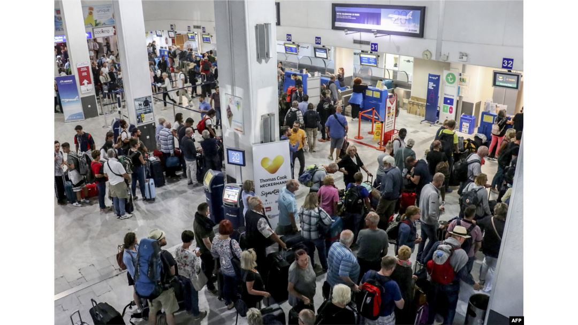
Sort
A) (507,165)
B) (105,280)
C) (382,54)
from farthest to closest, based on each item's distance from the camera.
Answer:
(382,54) > (507,165) > (105,280)

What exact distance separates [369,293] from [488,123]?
9.14 meters

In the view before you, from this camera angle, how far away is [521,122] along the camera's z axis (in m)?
10.8

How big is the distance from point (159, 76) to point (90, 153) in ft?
36.6

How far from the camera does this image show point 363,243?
5.89 metres

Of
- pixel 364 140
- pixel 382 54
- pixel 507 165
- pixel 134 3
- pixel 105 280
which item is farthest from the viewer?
pixel 382 54

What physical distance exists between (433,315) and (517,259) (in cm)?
183

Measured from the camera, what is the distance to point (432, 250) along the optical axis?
5.69 meters

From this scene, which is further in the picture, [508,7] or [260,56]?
[508,7]

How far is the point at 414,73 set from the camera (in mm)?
15242

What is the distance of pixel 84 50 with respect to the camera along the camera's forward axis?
14.9m

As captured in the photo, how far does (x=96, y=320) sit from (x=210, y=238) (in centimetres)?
175

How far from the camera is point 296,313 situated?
17.6ft

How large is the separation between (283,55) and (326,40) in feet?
25.4

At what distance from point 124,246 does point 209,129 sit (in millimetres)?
5098

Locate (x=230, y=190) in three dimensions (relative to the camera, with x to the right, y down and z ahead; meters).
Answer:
(-0.97, 0.46, 7.75)

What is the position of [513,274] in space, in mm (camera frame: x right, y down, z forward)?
(2076, 1037, 4312)

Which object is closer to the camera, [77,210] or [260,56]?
[260,56]

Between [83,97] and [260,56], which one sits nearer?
[260,56]

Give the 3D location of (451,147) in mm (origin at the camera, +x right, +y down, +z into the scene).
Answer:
(3268, -307, 9383)

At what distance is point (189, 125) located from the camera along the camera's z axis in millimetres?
10016

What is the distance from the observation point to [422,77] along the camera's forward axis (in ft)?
49.5

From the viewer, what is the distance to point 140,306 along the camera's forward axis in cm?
602
